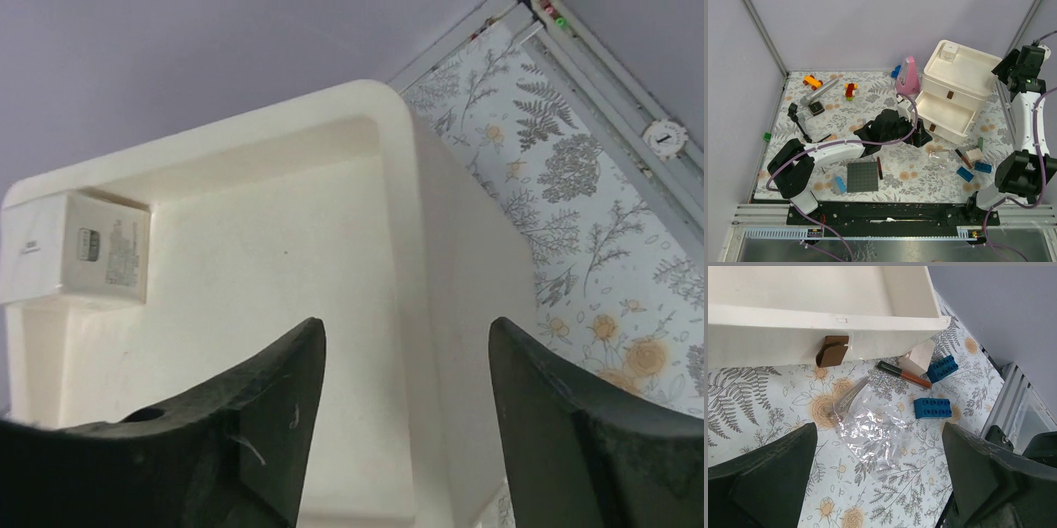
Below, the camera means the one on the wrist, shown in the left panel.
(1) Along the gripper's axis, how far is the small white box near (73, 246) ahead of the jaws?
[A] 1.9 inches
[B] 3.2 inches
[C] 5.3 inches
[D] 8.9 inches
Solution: B
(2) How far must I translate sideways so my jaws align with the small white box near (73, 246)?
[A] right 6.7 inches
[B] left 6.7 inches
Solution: B
